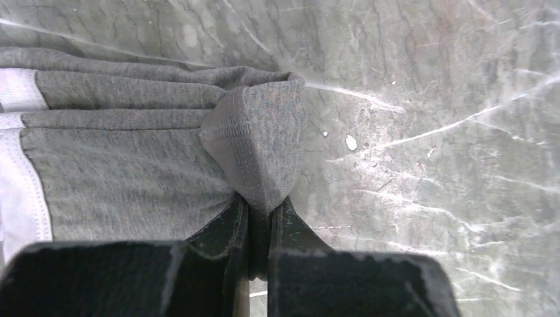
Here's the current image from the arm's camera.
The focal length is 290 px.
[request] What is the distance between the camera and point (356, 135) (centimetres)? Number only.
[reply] 15.5
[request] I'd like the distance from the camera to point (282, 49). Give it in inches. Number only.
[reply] 5.6
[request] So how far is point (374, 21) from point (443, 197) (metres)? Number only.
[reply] 0.108
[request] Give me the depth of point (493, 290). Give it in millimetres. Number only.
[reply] 188
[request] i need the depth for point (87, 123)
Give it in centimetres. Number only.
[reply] 12.2
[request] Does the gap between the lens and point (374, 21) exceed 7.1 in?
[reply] No.
